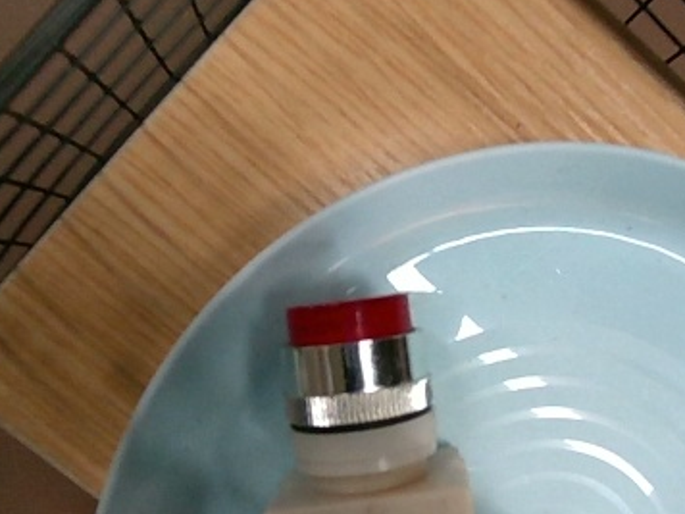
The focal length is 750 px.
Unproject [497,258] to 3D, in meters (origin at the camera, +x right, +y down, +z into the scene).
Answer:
(0.033, 0.000, 0.155)

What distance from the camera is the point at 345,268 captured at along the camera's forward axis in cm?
15.1

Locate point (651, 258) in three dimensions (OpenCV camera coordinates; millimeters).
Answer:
(66, 0, 154)

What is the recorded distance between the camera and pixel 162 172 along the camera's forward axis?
6.43 inches

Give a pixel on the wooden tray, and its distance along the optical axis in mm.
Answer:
(337, 83), 164 mm

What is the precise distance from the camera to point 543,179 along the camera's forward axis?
148 millimetres

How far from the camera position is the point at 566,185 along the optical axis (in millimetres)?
149

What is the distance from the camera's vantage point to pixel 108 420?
160 mm

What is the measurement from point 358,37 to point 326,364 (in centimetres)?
7.5

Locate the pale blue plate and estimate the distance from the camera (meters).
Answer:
(684, 488), 0.156 meters

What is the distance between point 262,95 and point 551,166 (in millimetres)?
63

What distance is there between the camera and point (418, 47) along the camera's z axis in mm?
165

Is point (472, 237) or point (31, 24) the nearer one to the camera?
point (472, 237)

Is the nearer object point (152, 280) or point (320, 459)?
point (320, 459)

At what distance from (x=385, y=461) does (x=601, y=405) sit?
0.188 ft

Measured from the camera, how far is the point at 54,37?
0.128 m

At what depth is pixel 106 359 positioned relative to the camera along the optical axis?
160 mm

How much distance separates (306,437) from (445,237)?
51 millimetres

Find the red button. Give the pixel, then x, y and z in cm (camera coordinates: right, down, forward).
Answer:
(364, 466), at (0.4, 3.6, 12.7)

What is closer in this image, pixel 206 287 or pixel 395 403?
pixel 395 403
